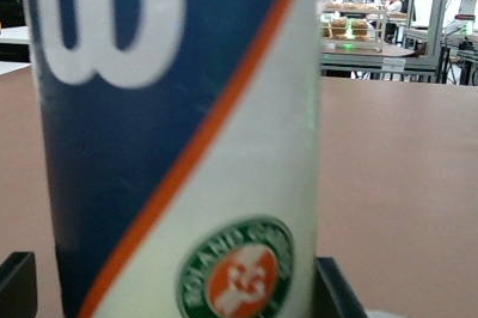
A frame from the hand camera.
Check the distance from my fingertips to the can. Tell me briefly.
From the fingertips, the distance to the can comes to 9.4 cm.
